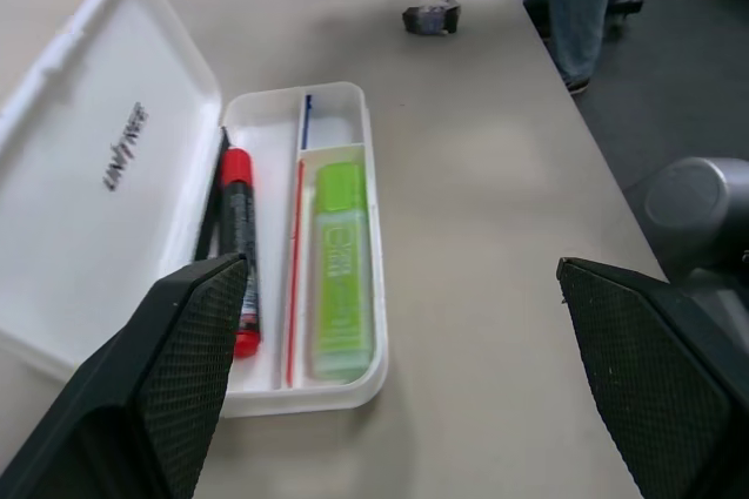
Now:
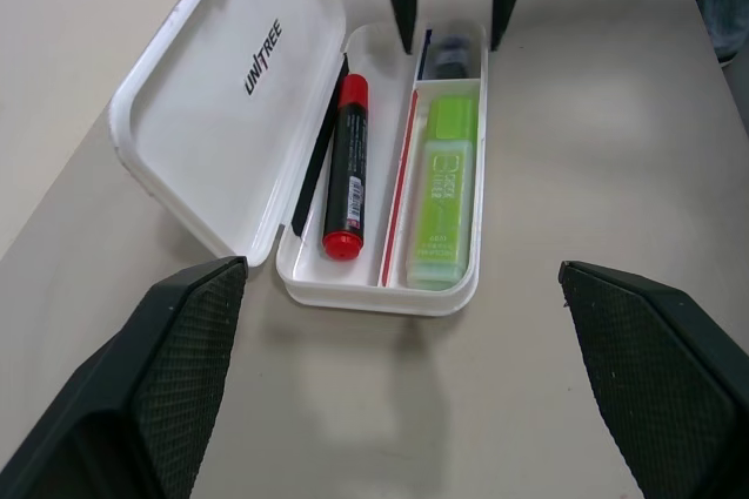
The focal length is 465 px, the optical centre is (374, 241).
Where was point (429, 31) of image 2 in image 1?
[309, 96]
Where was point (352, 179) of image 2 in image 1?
hidden
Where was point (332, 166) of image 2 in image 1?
[219, 252]
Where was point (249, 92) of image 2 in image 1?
[111, 188]
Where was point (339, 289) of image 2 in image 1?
[239, 398]
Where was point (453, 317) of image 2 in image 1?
[368, 405]
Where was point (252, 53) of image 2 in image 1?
[110, 145]
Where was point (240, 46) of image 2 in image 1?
[95, 137]
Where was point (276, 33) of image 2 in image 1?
[139, 117]
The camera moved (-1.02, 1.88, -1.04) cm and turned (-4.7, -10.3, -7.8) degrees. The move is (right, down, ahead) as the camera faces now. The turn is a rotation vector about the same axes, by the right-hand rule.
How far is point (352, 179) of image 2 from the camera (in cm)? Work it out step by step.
Same point in image 1: hidden, so can't triangulate
Depth by eye: about 22.6 cm
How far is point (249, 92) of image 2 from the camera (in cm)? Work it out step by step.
Same point in image 1: (111, 188)
Lens distortion: small
With the camera's turn undone = (111, 188) rotated by (4.7, 10.3, 7.8) degrees = (220, 127)
Disparity in y = 127 - 92 = 35 px
Pixels from centre = 127 - 241 = -114 px
Depth = (focal length * move down - pixels from centre * move ahead) / disparity = (465 * 1.88 - (-114) * (-1.04)) / 35 = (874.2 - 118.56) / 35 = 755.64 / 35 = 21.6 cm
